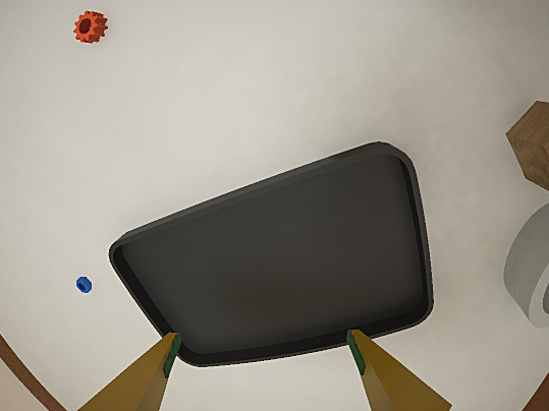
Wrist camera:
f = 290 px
Is the distance from the camera to the gear near x=95, y=30 greater than the distance to the spot at x=287, y=406? Answer yes or no.
no
Is the distance from the camera to the nut near x=84, y=284 greater than the distance to the spot at x=155, y=53? Answer yes or no.
yes
Is the distance from the camera to the spot at x=396, y=192 greater than the distance to the tray near x=287, y=261? Answer yes or no.
no
Is the distance from the camera to the spot at x=384, y=390 greater than the distance to the spot at x=492, y=346? Answer yes or no.
no
is the spot at x=92, y=310 closer than 120 millimetres to the camera
Answer yes or no.
no
What is the distance between the camera and the spot at x=111, y=360? A rough figure will do. Tell me briefly.
That's 313 millimetres.
